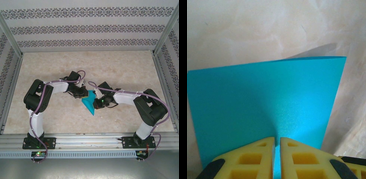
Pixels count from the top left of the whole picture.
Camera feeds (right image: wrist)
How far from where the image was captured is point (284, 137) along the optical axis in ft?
0.292

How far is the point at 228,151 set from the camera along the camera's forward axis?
7.1cm

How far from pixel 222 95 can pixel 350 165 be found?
0.140m

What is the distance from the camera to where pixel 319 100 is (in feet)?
0.355

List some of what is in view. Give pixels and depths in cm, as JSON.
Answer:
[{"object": "sheet", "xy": [263, 97], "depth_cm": 7.4}]

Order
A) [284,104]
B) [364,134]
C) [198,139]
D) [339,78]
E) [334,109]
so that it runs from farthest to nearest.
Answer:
[364,134], [334,109], [339,78], [284,104], [198,139]

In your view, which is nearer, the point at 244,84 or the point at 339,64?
the point at 244,84

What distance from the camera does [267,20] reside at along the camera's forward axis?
6.4cm

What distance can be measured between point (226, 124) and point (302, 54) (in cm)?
5.7

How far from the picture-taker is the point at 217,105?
6.0cm

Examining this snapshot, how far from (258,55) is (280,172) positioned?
90 mm

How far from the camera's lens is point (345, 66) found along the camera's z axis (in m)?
0.130

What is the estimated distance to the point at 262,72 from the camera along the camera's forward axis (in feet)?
0.227

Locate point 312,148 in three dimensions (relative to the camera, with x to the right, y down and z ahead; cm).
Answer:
(1.8, 3.0, 7.4)

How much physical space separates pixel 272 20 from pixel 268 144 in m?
0.062

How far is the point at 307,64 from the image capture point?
0.283 feet

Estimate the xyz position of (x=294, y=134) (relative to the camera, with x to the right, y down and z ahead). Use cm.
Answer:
(1.3, 3.2, 10.4)

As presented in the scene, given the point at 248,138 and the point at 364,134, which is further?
the point at 364,134
